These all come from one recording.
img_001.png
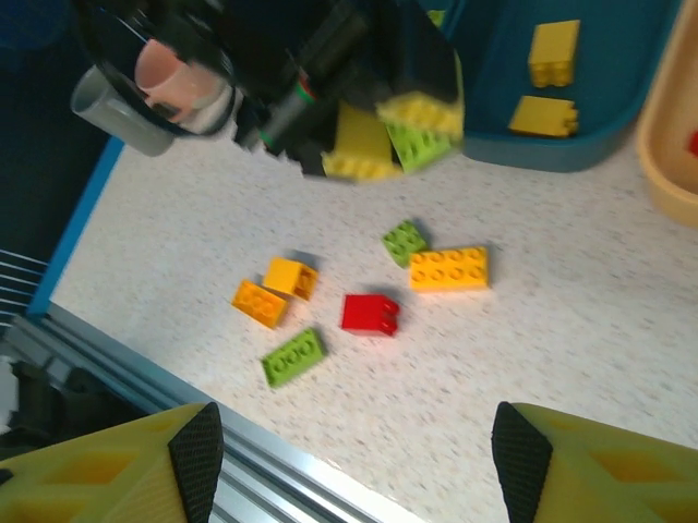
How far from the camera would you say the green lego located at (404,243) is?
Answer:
approximately 37.9 cm
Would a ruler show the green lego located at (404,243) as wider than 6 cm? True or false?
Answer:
false
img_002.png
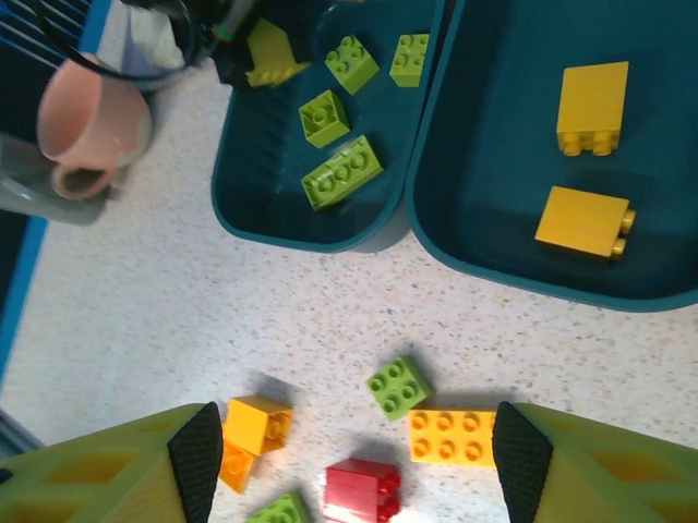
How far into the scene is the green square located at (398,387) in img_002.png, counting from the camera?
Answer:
approximately 28.0 cm
